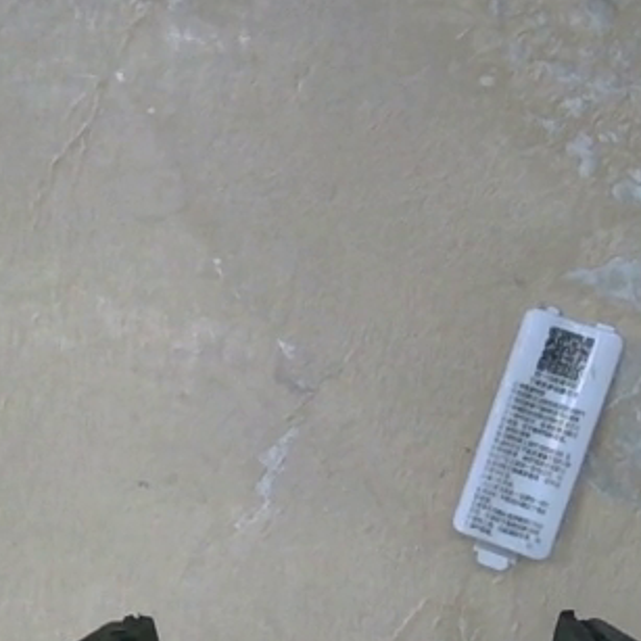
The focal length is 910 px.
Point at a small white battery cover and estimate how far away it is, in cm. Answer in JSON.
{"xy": [537, 437], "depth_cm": 21.3}
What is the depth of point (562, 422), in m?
0.212
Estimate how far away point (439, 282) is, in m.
0.218
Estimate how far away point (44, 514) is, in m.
0.244
